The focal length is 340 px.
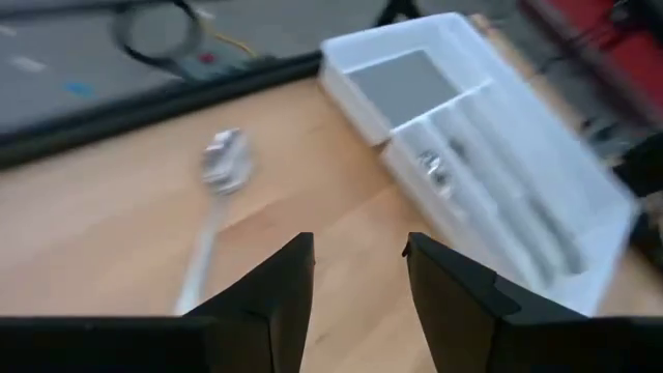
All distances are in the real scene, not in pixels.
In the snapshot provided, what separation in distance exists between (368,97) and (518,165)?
21.6cm

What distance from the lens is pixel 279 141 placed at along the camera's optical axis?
33.7 cm

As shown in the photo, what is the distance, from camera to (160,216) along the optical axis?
26.1 cm

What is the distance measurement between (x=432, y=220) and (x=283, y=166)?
0.17 m

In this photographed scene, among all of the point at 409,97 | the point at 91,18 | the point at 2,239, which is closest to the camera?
the point at 2,239

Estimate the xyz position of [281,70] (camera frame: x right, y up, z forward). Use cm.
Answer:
(-5.7, 12.9, 36.2)

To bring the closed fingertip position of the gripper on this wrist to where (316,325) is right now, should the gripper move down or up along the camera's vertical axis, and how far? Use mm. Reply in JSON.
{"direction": "down", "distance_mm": 90}

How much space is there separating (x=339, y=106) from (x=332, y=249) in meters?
0.17

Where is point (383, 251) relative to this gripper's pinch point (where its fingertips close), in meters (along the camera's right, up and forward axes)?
(0.038, -0.041, 0.217)

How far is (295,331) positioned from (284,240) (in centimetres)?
21.9

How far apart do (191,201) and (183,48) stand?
1315 mm

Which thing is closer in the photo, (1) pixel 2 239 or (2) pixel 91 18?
(1) pixel 2 239

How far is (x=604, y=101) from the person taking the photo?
7.309ft

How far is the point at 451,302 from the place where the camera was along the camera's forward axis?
7.9 cm

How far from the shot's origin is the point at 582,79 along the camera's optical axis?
225.1 cm

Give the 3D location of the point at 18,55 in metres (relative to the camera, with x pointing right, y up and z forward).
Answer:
(-1.072, 0.456, 1.128)

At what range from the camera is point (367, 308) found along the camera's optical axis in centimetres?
29.3

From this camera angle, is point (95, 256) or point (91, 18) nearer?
point (95, 256)

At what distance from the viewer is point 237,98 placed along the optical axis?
1.113 ft

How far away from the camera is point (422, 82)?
47.5 centimetres

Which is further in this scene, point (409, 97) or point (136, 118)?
point (409, 97)

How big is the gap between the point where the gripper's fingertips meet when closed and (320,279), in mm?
189

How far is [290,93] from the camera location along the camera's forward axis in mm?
371

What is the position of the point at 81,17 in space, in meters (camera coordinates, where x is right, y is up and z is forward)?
(-0.983, 0.672, 1.289)

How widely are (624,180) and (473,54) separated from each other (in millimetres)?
285

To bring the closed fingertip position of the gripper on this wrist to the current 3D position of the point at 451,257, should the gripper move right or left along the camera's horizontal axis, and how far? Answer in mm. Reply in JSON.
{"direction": "right", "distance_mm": 19}

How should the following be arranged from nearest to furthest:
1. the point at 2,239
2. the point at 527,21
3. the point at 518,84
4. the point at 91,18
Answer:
the point at 2,239 → the point at 518,84 → the point at 91,18 → the point at 527,21
